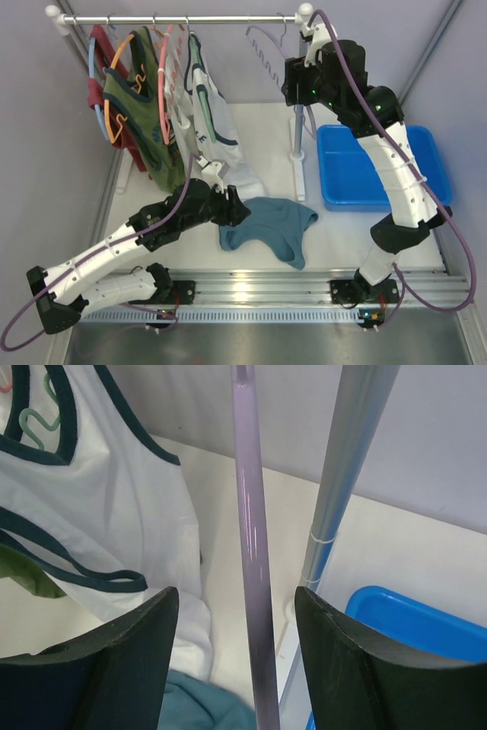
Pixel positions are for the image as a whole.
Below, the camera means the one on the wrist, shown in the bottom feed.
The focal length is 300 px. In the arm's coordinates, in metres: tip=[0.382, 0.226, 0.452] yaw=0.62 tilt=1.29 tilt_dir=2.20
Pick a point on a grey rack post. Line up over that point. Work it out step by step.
Grey rack post: pixel (346, 471)
Where the gripper would land: (248, 656)
Gap right in the picture ≈ 0.056 m
Gap up in the picture ≈ 0.057 m
Picture right, in the arm's axes = (cos(yaw), sin(yaw)) = (cos(0.62), sin(0.62)) = (0.814, 0.581)
Picture up, in the arm's axes = (-sin(yaw), cos(yaw)) = (-0.581, 0.814)
Move = gap right × picture right + gap up × picture up = 0.056 × (0.814, 0.581) + 0.057 × (-0.581, 0.814) = (0.012, 0.079) m
New position = tip + move = (0.382, 0.226) + (0.012, 0.079) = (0.394, 0.305) m
Length of the move = √(0.012² + 0.079²) = 0.080 m
Lined up already (within 0.02 m)? 0.080 ≥ 0.02, so no
